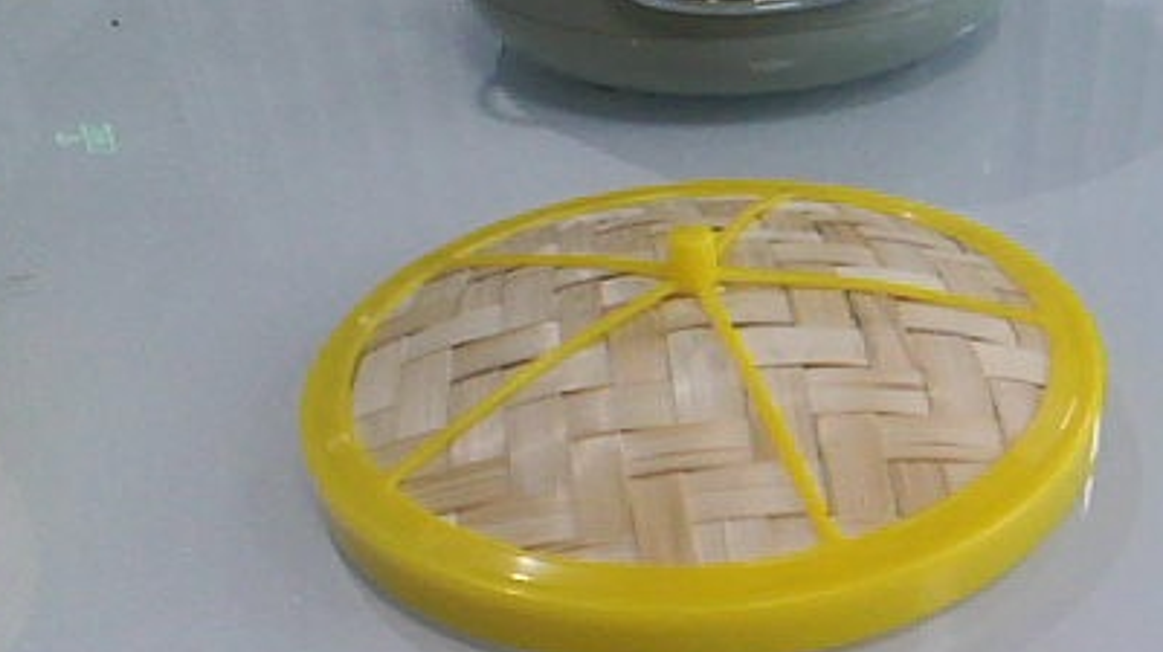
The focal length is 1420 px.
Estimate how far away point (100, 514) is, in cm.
38.8
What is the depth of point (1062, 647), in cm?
33.0
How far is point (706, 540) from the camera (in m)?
0.332
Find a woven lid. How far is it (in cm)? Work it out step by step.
Location: (636, 427)
Opposite edges: (305, 424), (1094, 424)
Span in the image = 1094 - 305 = 789 px
Physical span ~ 20.8 cm
Distance from the camera = focal length * physical span / span in the image = 1420 * 20.8 / 789 = 37.4 cm
